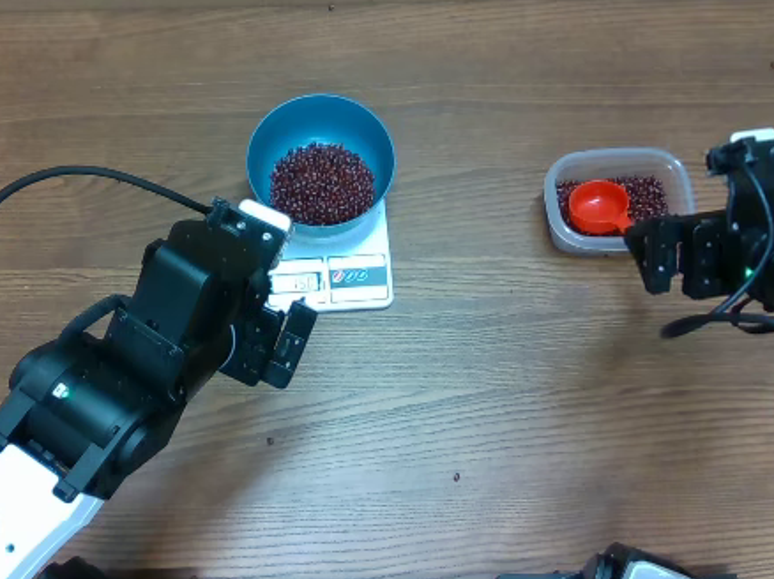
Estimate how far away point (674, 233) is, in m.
0.670
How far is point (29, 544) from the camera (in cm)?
41.5
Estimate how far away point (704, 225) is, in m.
0.652
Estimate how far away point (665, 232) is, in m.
0.669
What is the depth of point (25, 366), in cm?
45.6
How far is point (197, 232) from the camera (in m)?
0.490
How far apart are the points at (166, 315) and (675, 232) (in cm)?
44.4
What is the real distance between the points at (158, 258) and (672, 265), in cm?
45.1
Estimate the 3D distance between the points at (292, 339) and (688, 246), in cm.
33.2
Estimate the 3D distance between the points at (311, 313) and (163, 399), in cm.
17.8
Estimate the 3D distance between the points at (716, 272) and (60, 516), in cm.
54.2
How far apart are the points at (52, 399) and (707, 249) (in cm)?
52.3
